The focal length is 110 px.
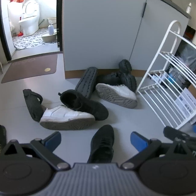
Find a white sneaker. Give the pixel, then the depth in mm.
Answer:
[66, 117], 539 mm

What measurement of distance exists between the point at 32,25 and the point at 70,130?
2.25 meters

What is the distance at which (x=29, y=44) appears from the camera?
4.362 feet

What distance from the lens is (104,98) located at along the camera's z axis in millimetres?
756

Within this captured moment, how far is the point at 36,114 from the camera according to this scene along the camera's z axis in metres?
0.54

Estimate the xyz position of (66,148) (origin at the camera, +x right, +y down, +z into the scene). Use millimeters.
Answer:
(-166, 263, 522)

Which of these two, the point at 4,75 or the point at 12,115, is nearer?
the point at 12,115

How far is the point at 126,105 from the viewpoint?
728 mm

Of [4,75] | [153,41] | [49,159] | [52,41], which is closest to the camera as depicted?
[49,159]

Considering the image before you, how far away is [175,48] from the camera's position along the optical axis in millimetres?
760

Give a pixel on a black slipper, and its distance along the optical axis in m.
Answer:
(33, 102), 0.560 m

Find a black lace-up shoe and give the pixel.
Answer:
[102,143]

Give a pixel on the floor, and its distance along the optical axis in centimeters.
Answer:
[13, 105], 63.4 centimeters

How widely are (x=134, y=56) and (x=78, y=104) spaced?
575 millimetres

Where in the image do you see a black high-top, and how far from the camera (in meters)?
(84, 104), 0.571 meters

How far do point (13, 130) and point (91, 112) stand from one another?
1.676 feet

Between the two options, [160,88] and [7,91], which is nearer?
[7,91]

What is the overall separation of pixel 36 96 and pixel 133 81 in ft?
2.21

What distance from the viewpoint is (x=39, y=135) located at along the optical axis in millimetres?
543

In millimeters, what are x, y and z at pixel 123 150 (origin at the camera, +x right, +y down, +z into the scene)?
(141, 284, 555)

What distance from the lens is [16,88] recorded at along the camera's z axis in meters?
0.73

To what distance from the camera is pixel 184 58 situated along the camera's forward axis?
0.81 metres
